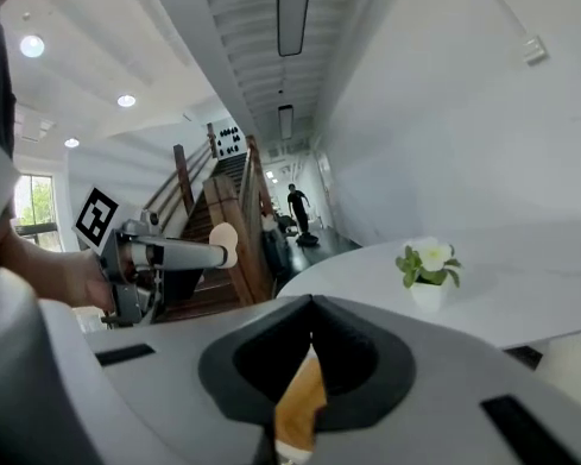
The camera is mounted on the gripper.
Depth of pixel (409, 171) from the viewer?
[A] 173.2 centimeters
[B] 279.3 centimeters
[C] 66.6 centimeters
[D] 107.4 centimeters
D

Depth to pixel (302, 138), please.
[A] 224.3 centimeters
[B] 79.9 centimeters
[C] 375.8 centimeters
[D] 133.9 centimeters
C

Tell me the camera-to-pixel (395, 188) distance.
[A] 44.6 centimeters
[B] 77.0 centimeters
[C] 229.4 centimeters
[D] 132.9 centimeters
D

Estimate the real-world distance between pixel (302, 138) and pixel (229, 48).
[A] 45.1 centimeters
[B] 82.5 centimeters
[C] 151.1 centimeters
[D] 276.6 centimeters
D

